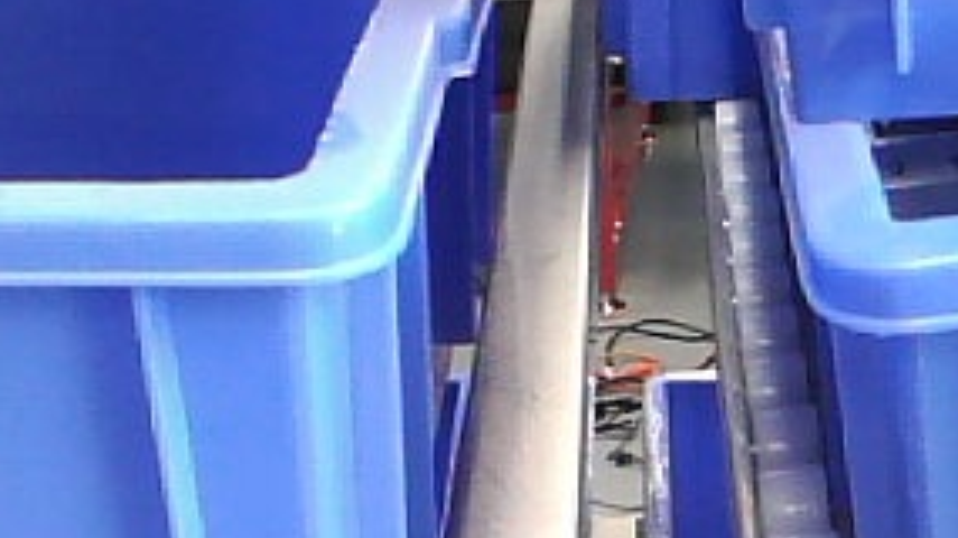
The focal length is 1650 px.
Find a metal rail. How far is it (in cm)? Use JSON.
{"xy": [529, 395], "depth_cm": 53.2}
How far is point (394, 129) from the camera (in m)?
0.342
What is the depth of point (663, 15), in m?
0.800
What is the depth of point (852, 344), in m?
0.344
